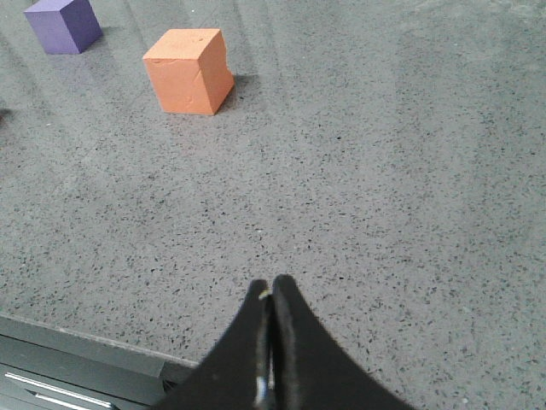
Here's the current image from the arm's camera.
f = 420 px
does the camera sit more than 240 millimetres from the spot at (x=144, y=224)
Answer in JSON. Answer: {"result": true}
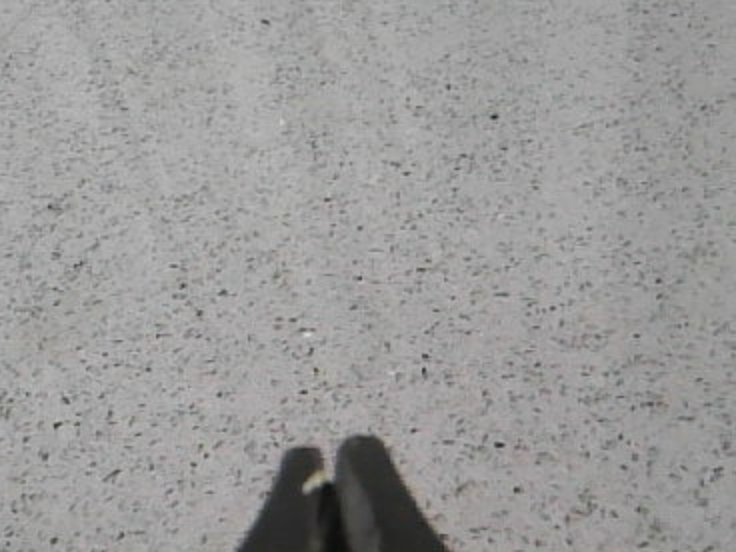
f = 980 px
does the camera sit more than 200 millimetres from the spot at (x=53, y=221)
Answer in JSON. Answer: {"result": true}
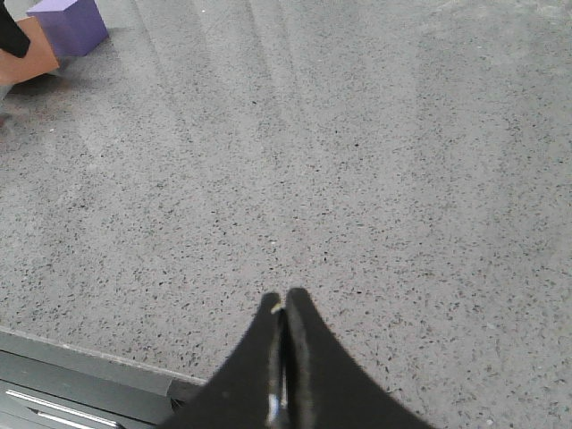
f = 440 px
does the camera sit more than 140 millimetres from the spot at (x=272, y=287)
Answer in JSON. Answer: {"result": true}
